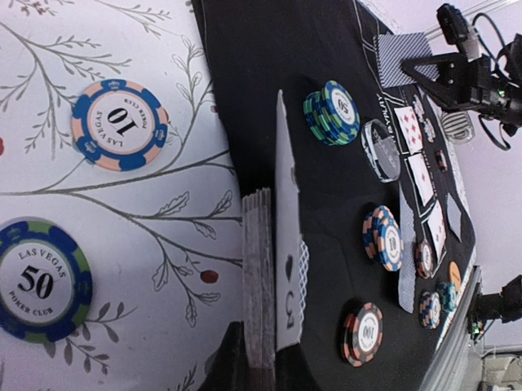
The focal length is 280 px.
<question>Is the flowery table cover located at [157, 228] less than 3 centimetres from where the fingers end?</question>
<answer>no</answer>
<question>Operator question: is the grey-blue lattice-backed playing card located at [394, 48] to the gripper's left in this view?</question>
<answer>no</answer>
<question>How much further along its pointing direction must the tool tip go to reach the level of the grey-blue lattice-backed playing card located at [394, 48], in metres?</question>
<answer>about 0.255 metres</answer>
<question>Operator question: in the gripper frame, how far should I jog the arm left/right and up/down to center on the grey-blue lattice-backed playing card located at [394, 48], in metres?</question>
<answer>0.158 metres to the right; 0.123 metres up</answer>
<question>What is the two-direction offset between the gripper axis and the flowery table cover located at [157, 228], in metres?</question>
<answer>0.039 metres to the left; 0.032 metres up</answer>
